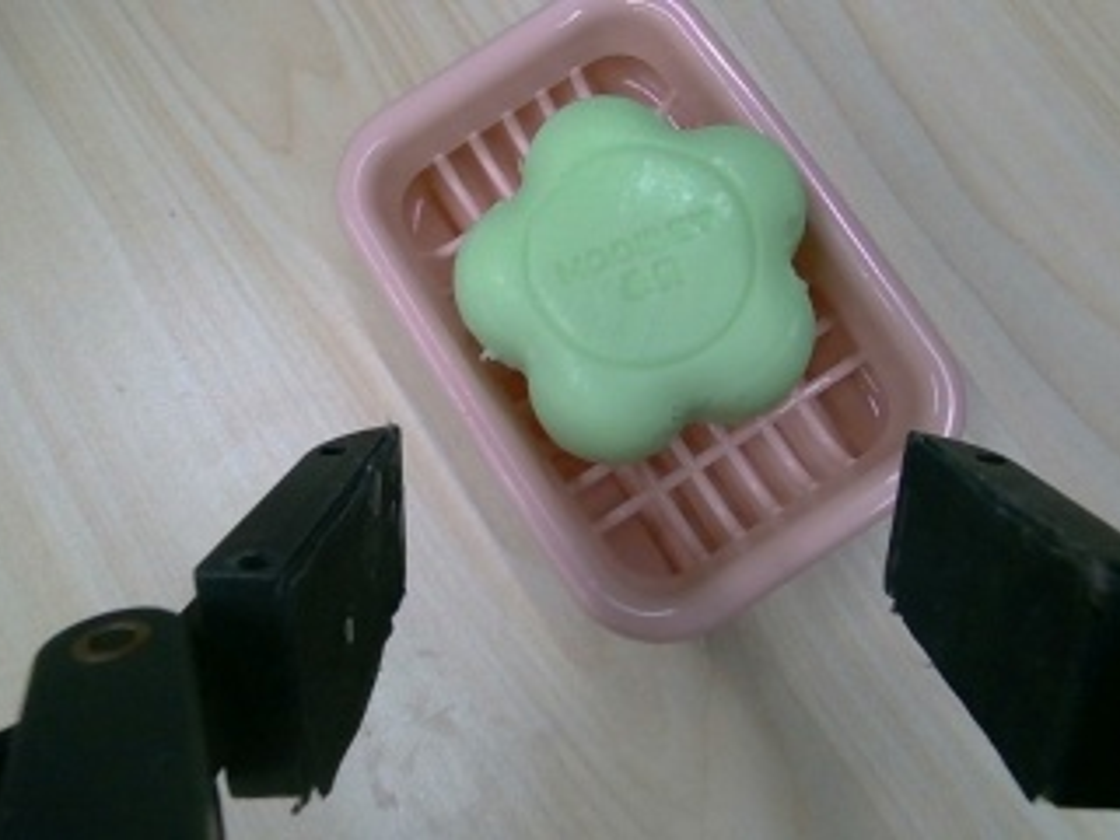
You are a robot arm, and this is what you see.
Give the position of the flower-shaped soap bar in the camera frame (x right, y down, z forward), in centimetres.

0.9, -2.2, 12.8

